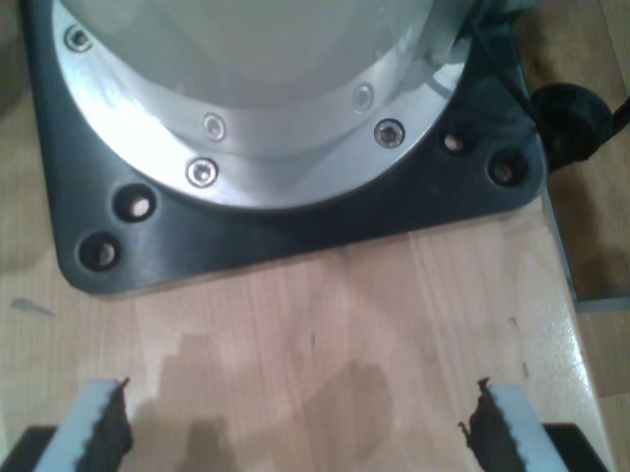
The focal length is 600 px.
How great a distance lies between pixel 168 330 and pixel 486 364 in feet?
0.30

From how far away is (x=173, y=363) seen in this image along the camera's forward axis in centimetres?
17.4

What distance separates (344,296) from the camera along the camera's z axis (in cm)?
17.7

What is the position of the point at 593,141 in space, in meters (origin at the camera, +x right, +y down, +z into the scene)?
(0.081, -0.029, 0.178)

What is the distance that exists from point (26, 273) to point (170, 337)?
47mm

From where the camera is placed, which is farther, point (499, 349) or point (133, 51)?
point (499, 349)

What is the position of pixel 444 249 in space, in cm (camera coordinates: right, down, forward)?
(3.8, 0.3, 17.9)

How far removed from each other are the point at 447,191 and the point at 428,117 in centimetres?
2.2

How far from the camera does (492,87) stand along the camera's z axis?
0.18m

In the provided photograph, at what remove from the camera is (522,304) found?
176 mm

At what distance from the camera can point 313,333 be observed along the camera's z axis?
175 millimetres

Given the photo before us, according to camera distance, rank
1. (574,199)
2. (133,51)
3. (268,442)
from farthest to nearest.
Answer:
(574,199), (268,442), (133,51)

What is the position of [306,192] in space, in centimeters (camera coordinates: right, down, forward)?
(-0.3, -1.3, 16.5)

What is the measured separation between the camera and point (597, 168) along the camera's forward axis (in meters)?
0.91

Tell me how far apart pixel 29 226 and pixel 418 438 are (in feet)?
0.42

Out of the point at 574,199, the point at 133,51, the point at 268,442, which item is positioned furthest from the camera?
the point at 574,199

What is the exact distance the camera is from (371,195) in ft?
0.57

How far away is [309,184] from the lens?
0.543ft

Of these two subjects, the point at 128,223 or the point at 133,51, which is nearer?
the point at 133,51

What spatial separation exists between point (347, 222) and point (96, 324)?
7.9cm

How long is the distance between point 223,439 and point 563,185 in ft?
2.78

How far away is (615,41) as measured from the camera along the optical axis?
36.70 inches
